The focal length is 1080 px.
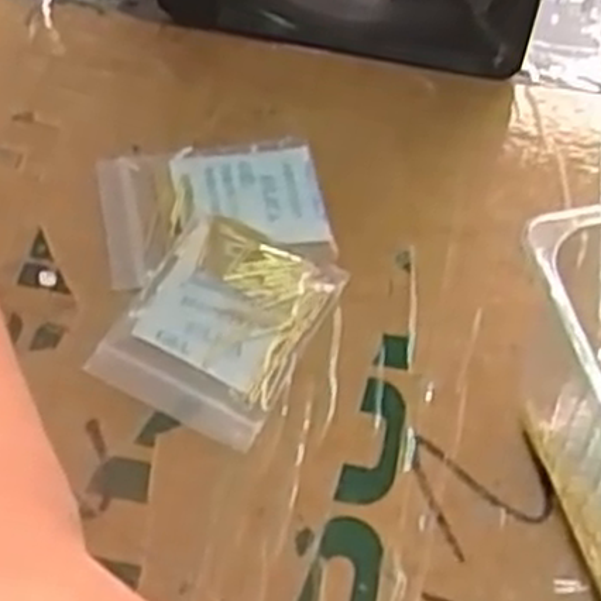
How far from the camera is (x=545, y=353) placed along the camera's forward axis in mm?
284

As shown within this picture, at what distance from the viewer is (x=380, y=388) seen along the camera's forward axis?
0.917 feet

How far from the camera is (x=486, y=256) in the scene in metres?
0.30

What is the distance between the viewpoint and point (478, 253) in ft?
1.00

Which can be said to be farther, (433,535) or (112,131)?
(112,131)

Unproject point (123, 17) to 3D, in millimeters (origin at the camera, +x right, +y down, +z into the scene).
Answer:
(-58, -93, 358)

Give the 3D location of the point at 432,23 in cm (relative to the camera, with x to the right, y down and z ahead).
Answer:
(4.2, -8.8, 34.4)

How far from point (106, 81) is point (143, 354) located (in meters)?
0.11

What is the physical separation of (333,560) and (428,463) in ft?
0.11

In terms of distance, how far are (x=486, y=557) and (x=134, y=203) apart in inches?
5.45

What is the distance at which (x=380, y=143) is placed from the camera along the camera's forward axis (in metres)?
0.33

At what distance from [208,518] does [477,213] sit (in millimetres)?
120

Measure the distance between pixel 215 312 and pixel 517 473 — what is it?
87 millimetres

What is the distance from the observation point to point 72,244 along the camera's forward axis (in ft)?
0.99

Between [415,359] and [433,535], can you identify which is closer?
[433,535]

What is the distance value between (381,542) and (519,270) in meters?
0.09

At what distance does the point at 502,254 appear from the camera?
30.5cm

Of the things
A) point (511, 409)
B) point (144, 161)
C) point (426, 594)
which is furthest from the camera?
point (144, 161)

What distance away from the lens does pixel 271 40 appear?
1.170 ft

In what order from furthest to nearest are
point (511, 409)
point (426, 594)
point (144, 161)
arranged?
point (144, 161), point (511, 409), point (426, 594)

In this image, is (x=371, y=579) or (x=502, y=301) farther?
(x=502, y=301)

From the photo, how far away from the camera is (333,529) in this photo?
25.7 centimetres

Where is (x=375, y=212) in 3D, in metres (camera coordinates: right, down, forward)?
(0.022, -0.026, 0.316)
